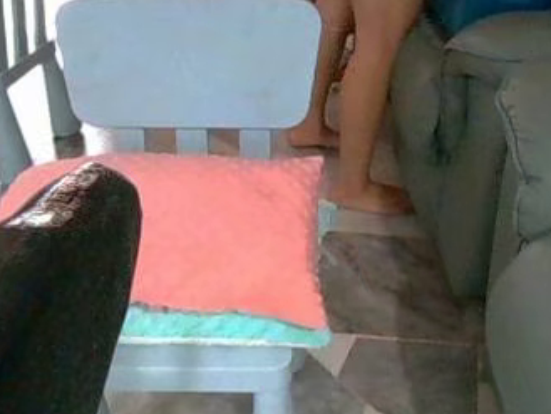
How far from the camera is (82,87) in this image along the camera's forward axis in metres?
0.968

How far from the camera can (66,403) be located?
2.94 inches

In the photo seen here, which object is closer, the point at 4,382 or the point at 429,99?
the point at 4,382

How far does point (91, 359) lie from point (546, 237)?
0.792 metres

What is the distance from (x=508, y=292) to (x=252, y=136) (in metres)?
0.417

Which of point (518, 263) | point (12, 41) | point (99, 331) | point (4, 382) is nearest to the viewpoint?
point (4, 382)

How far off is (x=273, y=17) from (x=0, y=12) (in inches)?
33.72

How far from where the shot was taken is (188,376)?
0.856 meters

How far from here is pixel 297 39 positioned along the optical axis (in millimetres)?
937

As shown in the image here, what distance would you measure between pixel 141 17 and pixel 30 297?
91.8 centimetres

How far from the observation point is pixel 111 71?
0.957 meters

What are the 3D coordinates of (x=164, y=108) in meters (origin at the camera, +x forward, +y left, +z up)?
(0.978, 0.157, 0.143)

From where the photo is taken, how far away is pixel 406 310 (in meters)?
1.334

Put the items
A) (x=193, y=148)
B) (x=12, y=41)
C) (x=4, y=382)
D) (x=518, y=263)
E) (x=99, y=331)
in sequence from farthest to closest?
(x=12, y=41) → (x=193, y=148) → (x=518, y=263) → (x=99, y=331) → (x=4, y=382)

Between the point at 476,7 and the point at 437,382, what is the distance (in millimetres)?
655

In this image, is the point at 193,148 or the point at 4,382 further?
the point at 193,148

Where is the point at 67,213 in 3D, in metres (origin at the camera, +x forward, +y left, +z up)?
(0.082, 0.024, -0.001)

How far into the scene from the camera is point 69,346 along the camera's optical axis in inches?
2.93

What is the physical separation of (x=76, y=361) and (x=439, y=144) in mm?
1217

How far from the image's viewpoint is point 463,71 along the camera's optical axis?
1.070 metres

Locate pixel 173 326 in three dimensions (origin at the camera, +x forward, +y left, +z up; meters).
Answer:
(0.846, 0.122, -0.143)

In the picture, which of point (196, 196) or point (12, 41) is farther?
point (12, 41)

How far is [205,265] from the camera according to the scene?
31.64 inches
